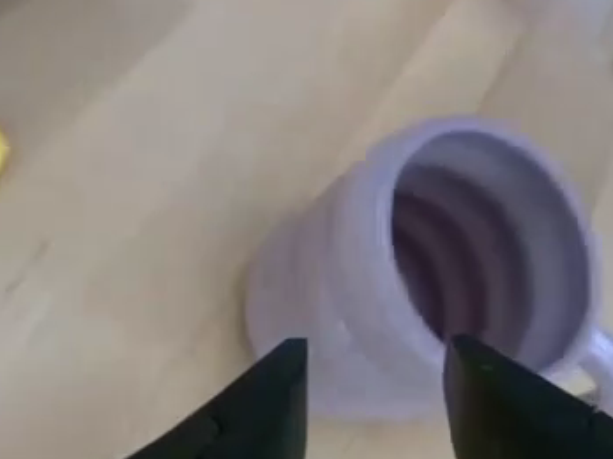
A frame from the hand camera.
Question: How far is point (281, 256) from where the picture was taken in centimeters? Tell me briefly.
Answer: It's about 20.5 cm away.

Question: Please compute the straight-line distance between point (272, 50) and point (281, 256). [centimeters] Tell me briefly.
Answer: Best guess: 12.2 cm.

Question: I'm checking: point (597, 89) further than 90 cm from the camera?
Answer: No.

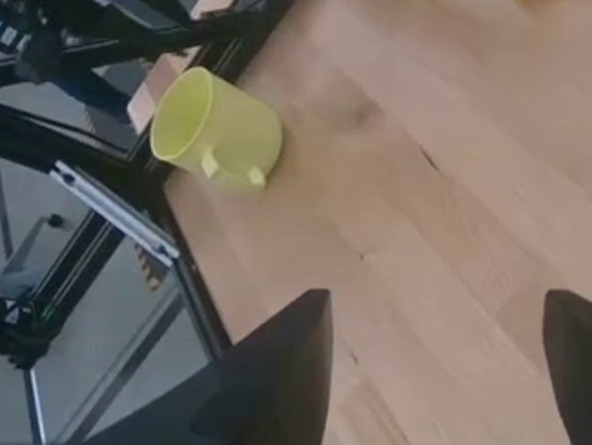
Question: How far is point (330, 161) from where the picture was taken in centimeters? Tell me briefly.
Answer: It's about 50.8 cm away.

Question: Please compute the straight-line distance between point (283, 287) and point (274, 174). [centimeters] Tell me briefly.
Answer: Best guess: 11.4 cm.

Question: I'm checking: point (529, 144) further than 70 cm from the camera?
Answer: No.

